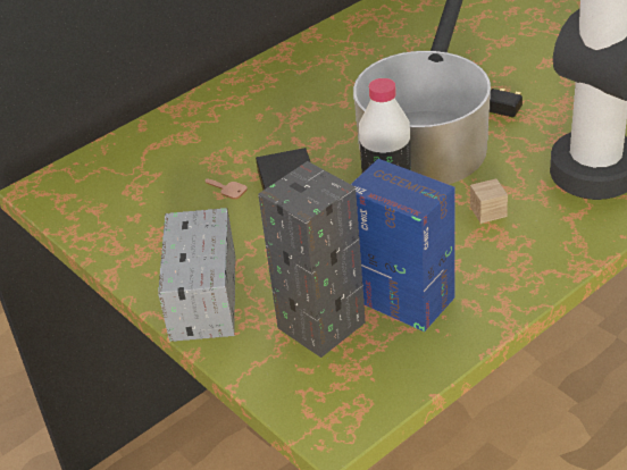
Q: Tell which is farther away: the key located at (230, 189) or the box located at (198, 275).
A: the key
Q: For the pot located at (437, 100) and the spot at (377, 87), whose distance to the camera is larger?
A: the pot located at (437, 100)
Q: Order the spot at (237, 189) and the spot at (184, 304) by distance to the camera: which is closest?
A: the spot at (184, 304)
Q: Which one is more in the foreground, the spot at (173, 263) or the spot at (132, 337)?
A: the spot at (173, 263)
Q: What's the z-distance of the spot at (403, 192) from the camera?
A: 1.17 m
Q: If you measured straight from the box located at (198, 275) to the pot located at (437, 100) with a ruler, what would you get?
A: 0.48 m
